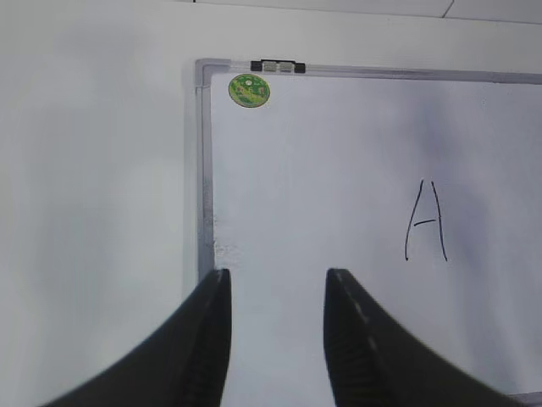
Guess how far pixel 377,394 is from the lens. In metres, please. Reply in plain English.
Answer: About 0.070 meters.
distance from camera to pixel 240,239? In metres, please. Reply in plain English.
Answer: About 0.456 meters from the camera.
Tell me the distance from the camera to pixel 294,270. In metres, please. Reply in plain English.
Answer: Estimated at 0.451 meters.
